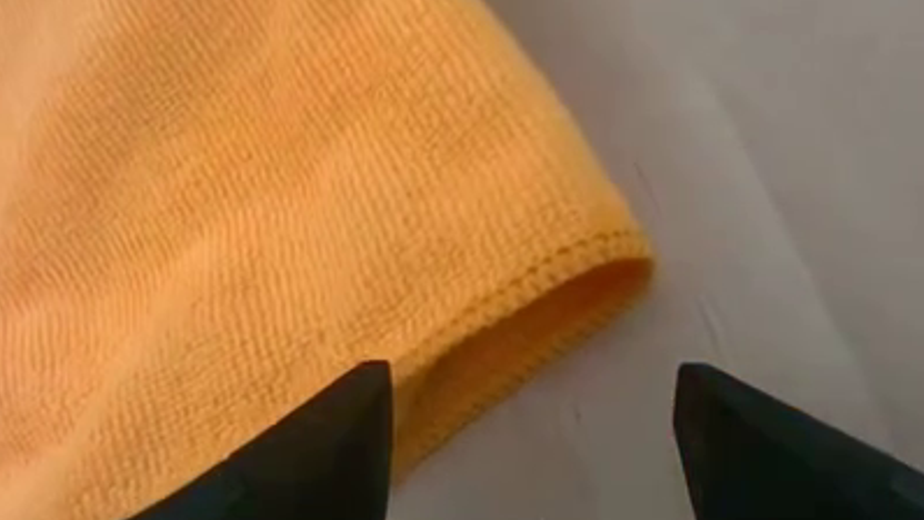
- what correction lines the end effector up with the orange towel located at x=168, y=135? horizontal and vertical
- 7 centimeters left, then 3 centimeters up.
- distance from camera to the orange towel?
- 15 centimeters.
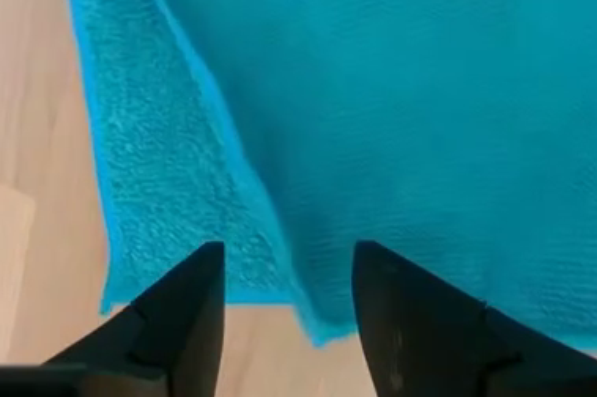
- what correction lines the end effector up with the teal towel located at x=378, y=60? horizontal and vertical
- 3 centimeters right, then 4 centimeters up.
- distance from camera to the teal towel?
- 14 centimeters.
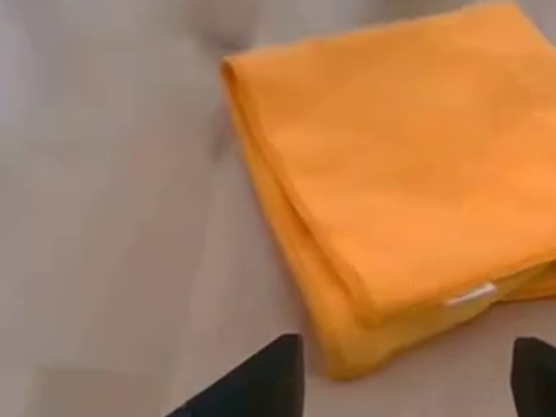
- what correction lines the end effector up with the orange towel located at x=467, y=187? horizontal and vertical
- 4 centimeters right, then 1 centimeter up.
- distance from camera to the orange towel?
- 25 centimeters.
